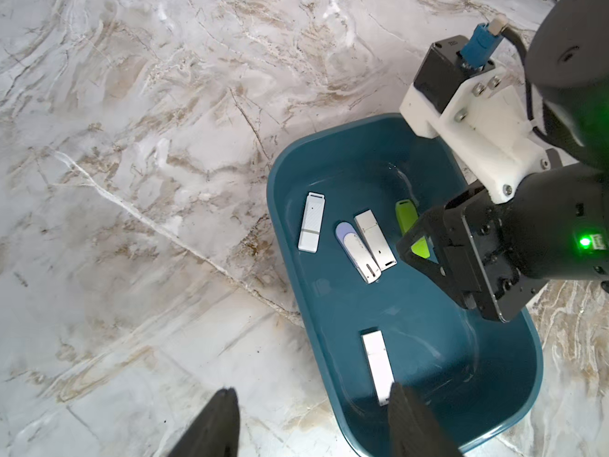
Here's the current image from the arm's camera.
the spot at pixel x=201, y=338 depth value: 27.6 cm
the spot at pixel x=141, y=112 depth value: 32.3 cm
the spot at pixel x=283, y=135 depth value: 32.8 cm
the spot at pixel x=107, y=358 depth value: 26.8 cm
